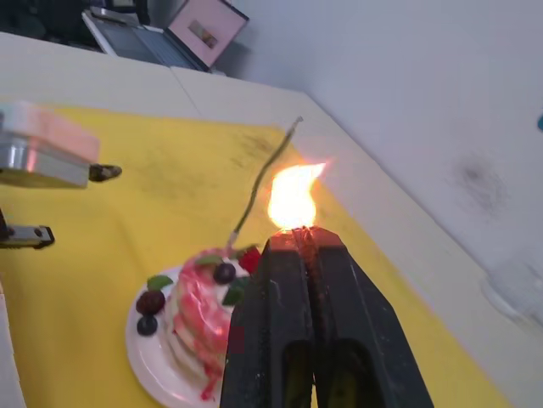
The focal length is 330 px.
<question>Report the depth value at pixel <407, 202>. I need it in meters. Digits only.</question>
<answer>0.628</answer>
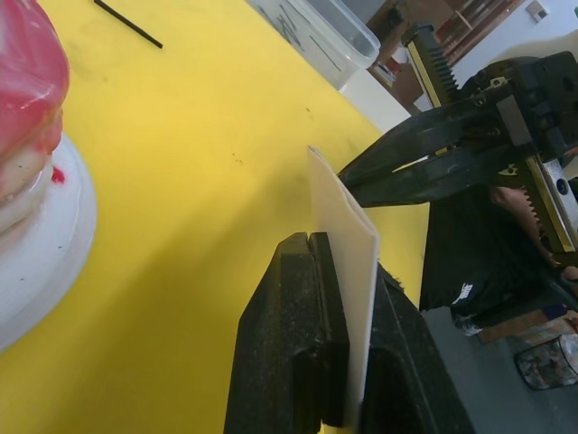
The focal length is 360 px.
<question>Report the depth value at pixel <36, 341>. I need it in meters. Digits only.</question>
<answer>0.097</answer>
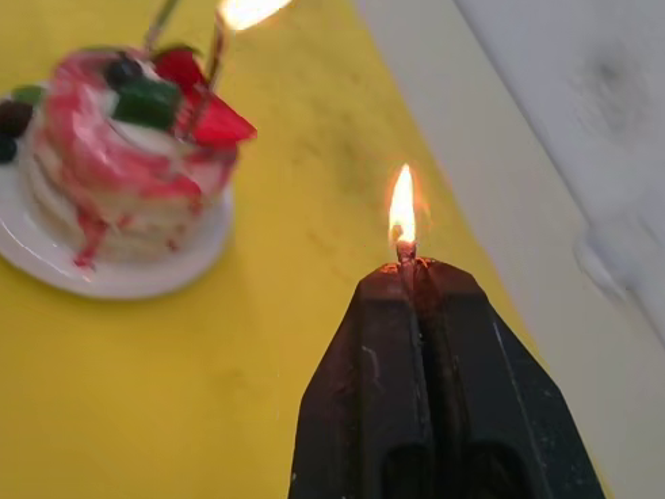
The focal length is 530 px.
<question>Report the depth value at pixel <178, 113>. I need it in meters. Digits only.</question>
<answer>0.218</answer>
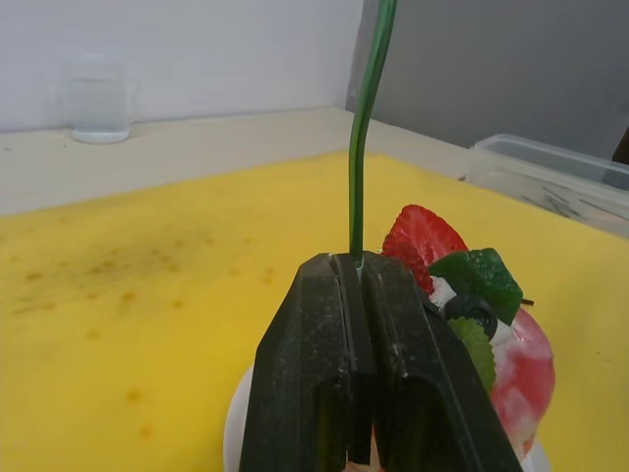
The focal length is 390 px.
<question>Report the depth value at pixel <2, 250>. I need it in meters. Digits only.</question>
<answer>0.242</answer>
